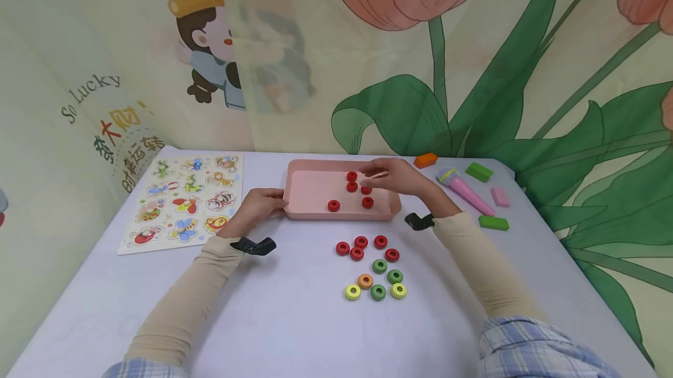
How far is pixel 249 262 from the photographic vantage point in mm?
487

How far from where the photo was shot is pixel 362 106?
2.018 feet

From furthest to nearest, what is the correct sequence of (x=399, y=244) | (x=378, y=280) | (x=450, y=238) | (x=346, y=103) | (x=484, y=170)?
1. (x=484, y=170)
2. (x=346, y=103)
3. (x=399, y=244)
4. (x=378, y=280)
5. (x=450, y=238)

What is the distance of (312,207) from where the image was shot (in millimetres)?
585

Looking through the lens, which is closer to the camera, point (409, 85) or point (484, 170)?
point (409, 85)

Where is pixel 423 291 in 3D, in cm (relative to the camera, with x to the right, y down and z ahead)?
(16.4, 21.8, 47.7)

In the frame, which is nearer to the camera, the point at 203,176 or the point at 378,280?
the point at 378,280

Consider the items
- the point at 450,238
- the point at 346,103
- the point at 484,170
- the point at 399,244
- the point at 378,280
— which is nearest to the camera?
the point at 450,238

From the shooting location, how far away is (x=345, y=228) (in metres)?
0.560

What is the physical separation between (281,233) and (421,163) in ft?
1.479

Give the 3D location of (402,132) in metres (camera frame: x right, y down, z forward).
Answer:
(0.179, -0.176, 0.684)

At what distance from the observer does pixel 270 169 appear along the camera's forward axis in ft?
2.121

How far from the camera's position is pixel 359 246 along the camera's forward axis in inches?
20.21

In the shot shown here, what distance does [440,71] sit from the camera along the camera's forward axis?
1.802 ft

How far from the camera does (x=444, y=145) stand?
2.365 ft

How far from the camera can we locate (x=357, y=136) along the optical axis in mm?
687

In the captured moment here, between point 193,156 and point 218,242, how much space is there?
39.1cm

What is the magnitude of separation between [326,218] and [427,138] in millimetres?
383

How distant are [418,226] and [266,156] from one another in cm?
44.8

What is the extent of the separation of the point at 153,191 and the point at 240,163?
20.6cm

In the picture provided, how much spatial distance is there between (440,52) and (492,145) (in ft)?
1.245

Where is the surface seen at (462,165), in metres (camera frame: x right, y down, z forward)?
(0.371, -0.078, 0.735)

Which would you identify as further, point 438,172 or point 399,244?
point 438,172
